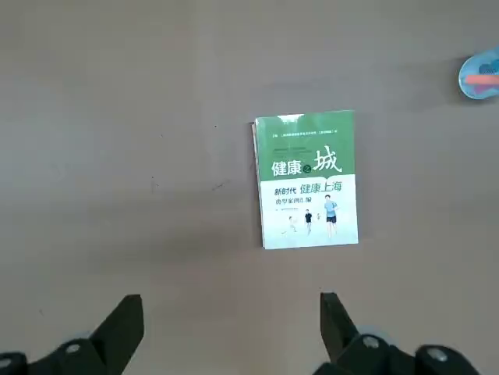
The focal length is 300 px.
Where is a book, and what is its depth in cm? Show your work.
Location: (304, 151)
Opposite edges: (302, 114), (311, 246)
Apparent size = sqrt((311 - 302)**2 + (246 - 114)**2) = 132 px
True size ~ 23.9 cm
Distance from the camera = focal length * true size / apparent size = 300 * 23.9 / 132 = 54.3 cm
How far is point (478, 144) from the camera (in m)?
0.581
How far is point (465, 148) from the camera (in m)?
0.582
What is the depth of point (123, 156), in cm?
57.9
